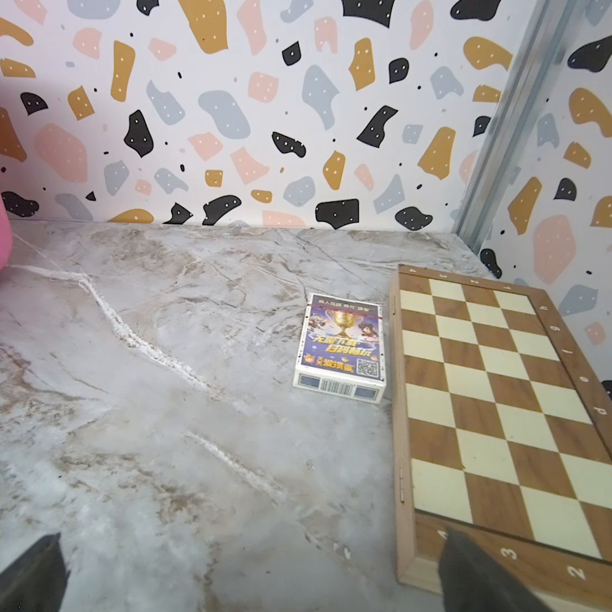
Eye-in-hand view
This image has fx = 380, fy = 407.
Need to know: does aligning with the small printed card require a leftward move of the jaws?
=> no
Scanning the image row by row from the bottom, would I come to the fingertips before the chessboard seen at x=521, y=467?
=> Yes.
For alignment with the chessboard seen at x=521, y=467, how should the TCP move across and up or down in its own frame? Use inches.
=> Go 5.2 inches right and 2.0 inches down.
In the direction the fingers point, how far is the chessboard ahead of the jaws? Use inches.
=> 3.1 inches.
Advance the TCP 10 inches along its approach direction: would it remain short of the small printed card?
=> no
